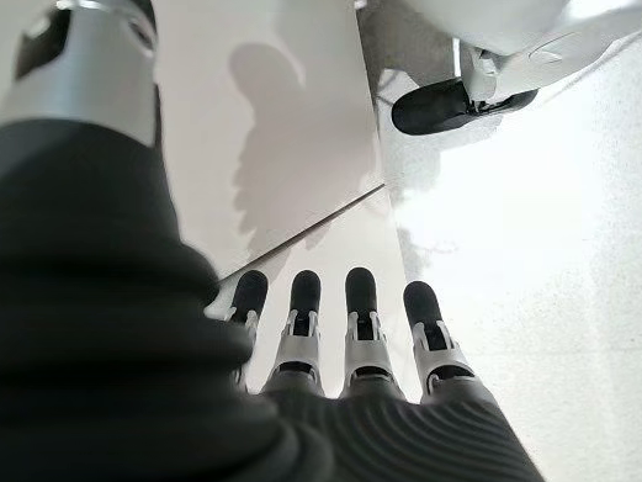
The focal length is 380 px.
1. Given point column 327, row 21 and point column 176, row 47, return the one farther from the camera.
Point column 327, row 21, by depth.
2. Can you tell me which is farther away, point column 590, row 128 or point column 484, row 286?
Point column 484, row 286 is deeper.
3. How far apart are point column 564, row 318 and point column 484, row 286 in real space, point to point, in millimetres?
I'd say 115 millimetres.
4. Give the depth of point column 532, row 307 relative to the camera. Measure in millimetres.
I'd estimate 607 millimetres.
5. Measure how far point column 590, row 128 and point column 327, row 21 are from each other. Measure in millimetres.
Roughly 396 millimetres.
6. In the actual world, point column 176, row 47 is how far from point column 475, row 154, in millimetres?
~512 millimetres
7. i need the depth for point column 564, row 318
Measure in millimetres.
Its depth is about 598 millimetres.
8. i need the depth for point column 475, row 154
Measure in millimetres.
Estimated at 574 millimetres.
